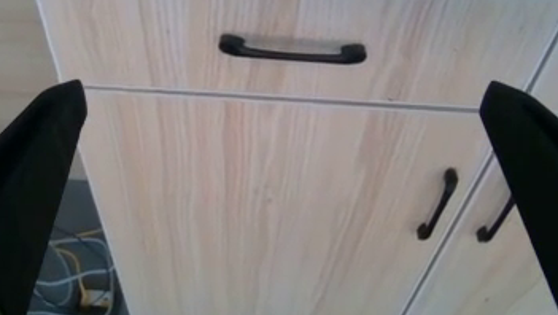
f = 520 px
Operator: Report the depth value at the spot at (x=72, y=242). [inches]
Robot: It's 49.5 inches away.
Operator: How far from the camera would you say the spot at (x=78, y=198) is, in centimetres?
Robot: Roughly 132.9 centimetres.
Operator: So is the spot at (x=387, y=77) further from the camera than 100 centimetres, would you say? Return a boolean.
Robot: False
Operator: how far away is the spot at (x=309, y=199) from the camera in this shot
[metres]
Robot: Roughly 0.633 metres.
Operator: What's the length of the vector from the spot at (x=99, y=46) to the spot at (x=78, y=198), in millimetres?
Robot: Looks like 958 millimetres.
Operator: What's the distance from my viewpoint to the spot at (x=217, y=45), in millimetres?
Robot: Somewhere near 461 millimetres.
